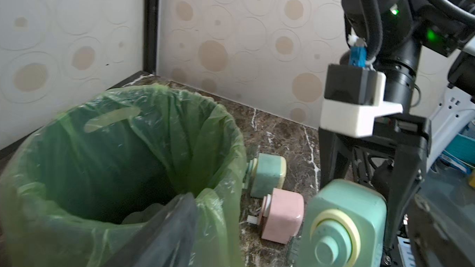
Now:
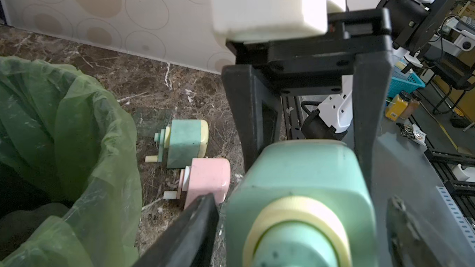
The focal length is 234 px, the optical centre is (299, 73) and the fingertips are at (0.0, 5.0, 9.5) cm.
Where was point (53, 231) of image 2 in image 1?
[209, 196]
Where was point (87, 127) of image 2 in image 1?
[215, 142]
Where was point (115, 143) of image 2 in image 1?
[240, 149]
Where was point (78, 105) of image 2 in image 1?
[214, 125]
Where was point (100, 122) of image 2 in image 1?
[226, 137]
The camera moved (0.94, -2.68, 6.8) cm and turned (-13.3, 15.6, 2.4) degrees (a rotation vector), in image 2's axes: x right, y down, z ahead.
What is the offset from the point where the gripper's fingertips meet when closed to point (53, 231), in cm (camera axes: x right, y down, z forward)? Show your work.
In image 1: (209, 196)
Lens distortion: small
With the camera's turn undone = (209, 196) rotated by (13.3, -15.6, -2.4) degrees = (144, 151)
Shift in x = 144 - 53 = 91 px
Pixels from centre = 144 - 299 = -155 px
Depth = (focal length * move right - pixels from centre * move ahead) / shift = (234 * 0.94 - (-155) * 6.8) / 91 = (219.96 - (-1054)) / 91 = 1273.96 / 91 = 14.0 cm
Right of the camera ~ -14.8 cm
Down from the camera ~ 8.9 cm
From the fingertips = (right, down, depth) - fingertips = (-14.8, 8.9, 14.0) - (0.0, 5.0, 9.5) = (-14.8, 3.9, 4.5) cm
Between the fingers? no
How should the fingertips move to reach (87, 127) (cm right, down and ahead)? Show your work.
In image 1: (215, 142)
Lens distortion: small
With the camera's turn undone = (215, 142) rotated by (13.3, -15.6, -2.4) degrees = (141, 96)
Shift in x = 141 - 87 = 54 px
Pixels from centre = 141 - 299 = -158 px
Depth = (focal length * move right - pixels from centre * move ahead) / shift = (234 * 0.94 - (-158) * 6.8) / 54 = (219.96 - (-1074.4)) / 54 = 1294.36 / 54 = 24.0 cm
Right of the camera ~ -21.8 cm
Down from the camera ~ 5.2 cm
From the fingertips = (right, down, depth) - fingertips = (-21.8, 5.2, 24.0) - (0.0, 5.0, 9.5) = (-21.8, 0.2, 14.5) cm
Between the fingers? no
